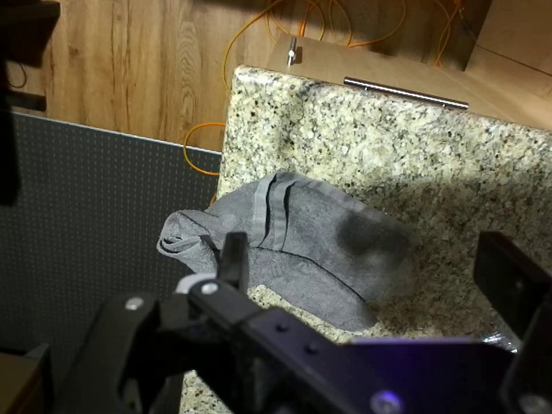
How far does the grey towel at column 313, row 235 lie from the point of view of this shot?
Depth: 665 millimeters.

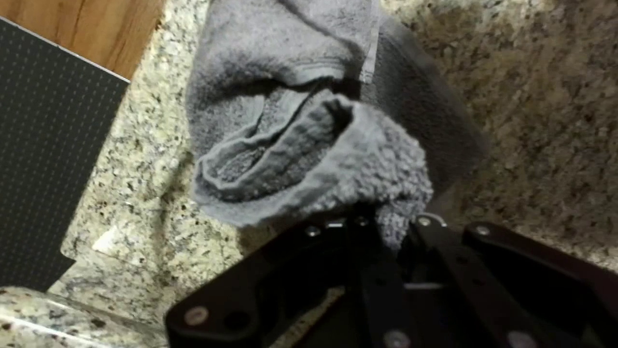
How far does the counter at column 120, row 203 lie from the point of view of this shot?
Depth: 347 millimeters.

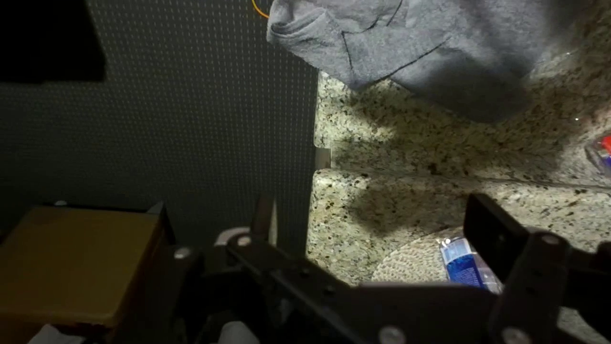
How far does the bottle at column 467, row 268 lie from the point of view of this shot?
Depth: 545 millimeters.

